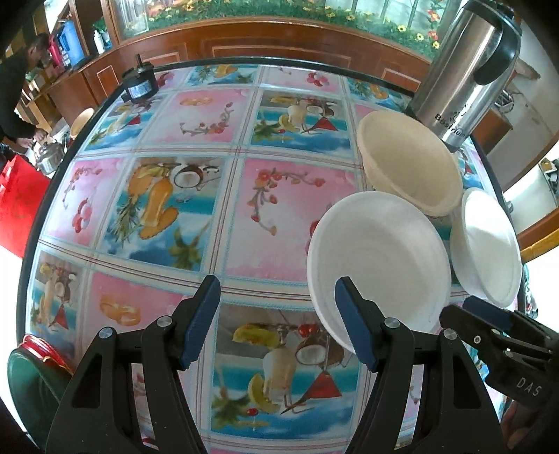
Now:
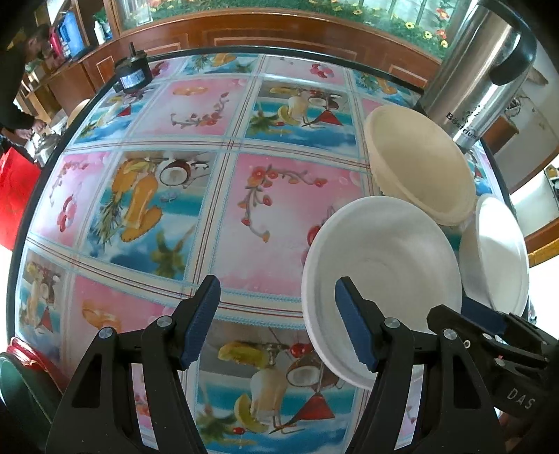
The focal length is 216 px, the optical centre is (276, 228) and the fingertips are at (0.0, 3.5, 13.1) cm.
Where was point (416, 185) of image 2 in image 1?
[406, 182]
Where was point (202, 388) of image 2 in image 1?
[217, 370]
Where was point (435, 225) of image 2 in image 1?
[424, 218]
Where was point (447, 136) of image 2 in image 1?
[435, 137]
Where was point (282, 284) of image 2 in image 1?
[289, 271]
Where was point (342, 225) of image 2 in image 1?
[338, 219]
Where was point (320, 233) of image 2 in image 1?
[318, 226]
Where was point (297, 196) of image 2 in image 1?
[299, 194]
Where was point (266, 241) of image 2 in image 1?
[273, 234]
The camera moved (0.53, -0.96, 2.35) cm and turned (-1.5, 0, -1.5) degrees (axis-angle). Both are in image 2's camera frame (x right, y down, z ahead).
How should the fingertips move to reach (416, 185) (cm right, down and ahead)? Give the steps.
Match in image 1: (406, 182)
Lens distortion: too large to triangulate
Depth: about 20.4 cm
Right of the camera: about 15.8 cm
Down from the camera: about -4.9 cm
From the fingertips = (right, down, depth) - fingertips = (15.8, -4.9, 20.4) - (0.0, 3.5, 13.1) = (15.8, -8.4, 7.3) cm
Between the fingers? no
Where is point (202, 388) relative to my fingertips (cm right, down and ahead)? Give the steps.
Match in image 1: (217, 370)
Lens distortion: too large to triangulate
Depth: about 12.1 cm
Right of the camera: about -5.6 cm
Down from the camera: about 11.9 cm
From the fingertips = (right, down, depth) - fingertips = (-5.6, 11.9, 12.1) - (0.0, 3.5, 13.1) = (-5.6, 8.4, -1.0) cm
Between the fingers? no
